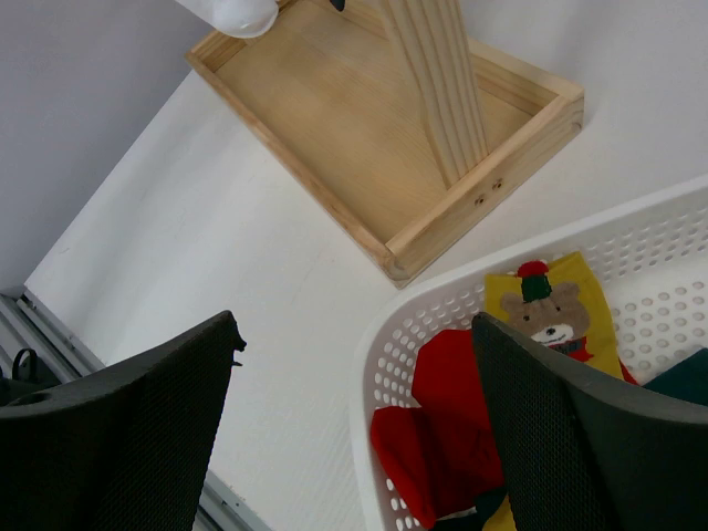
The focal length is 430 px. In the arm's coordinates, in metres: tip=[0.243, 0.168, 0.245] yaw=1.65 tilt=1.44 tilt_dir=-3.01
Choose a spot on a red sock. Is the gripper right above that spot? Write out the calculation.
Red sock: at (454, 431)
Going straight down, the gripper lands at: (462, 419)
Error right in the image: about -0.010 m
Error up in the image: about -0.005 m
Image right, in the arm's axes = (cos(yaw), sin(yaw)) = (cos(1.65), sin(1.65)) = (-0.079, 0.997)
Image up, in the arm's axes = (-sin(yaw), cos(yaw)) = (-0.997, -0.079)
Move = error right * image right + error up * image up = -0.010 * (-0.079, 0.997) + (-0.005) * (-0.997, -0.079) = (0.006, -0.010) m
New position = tip + move = (0.243, 0.168) + (0.006, -0.010) = (0.249, 0.158) m
Distance to move = sqrt(0.006^2 + (-0.010)^2) = 0.012 m
Lined up (within 0.02 m)? 0.012 < 0.02, so yes
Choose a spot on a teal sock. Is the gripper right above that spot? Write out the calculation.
Teal sock: at (686, 376)
Going straight down, the gripper lands at: (462, 419)
Error right in the image: about 0.140 m
Error up in the image: about 0.016 m
Image right, in the arm's axes = (cos(yaw), sin(yaw)) = (cos(1.65), sin(1.65)) = (-0.079, 0.997)
Image up, in the arm's axes = (-sin(yaw), cos(yaw)) = (-0.997, -0.079)
Move = error right * image right + error up * image up = 0.140 * (-0.079, 0.997) + 0.016 * (-0.997, -0.079) = (-0.027, 0.138) m
New position = tip + move = (0.243, 0.168) + (-0.027, 0.138) = (0.216, 0.306) m
Distance to move = sqrt((-0.027)^2 + 0.138^2) = 0.141 m
Lined up (within 0.02 m)? 0.141 >= 0.02, so no
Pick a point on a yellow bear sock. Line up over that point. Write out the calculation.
Yellow bear sock: at (549, 316)
Going straight down, the gripper lands at: (462, 419)
Error right in the image: about 0.067 m
Error up in the image: about 0.054 m
Image right, in the arm's axes = (cos(yaw), sin(yaw)) = (cos(1.65), sin(1.65)) = (-0.079, 0.997)
Image up, in the arm's axes = (-sin(yaw), cos(yaw)) = (-0.997, -0.079)
Move = error right * image right + error up * image up = 0.067 * (-0.079, 0.997) + 0.054 * (-0.997, -0.079) = (-0.059, 0.063) m
New position = tip + move = (0.243, 0.168) + (-0.059, 0.063) = (0.184, 0.231) m
Distance to move = sqrt((-0.059)^2 + 0.063^2) = 0.086 m
Lined up already (within 0.02 m)? 0.086 >= 0.02, so no
